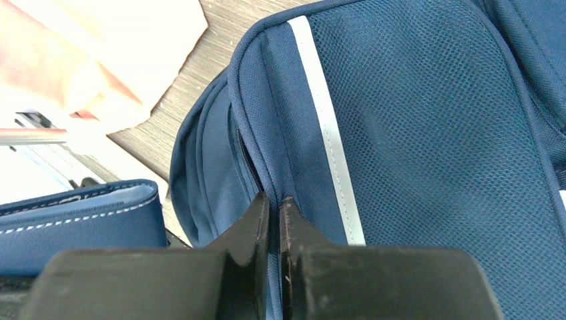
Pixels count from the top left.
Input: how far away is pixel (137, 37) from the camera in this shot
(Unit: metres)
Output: 0.397 m or so.
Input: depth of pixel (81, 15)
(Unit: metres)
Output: Close to 0.379 m.
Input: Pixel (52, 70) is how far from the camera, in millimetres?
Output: I'd estimate 384 mm.
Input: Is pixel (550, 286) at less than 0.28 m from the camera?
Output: Yes
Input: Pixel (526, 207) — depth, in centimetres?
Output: Estimated at 15.0 cm.
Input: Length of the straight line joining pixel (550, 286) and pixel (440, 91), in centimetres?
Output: roughly 11.7 cm
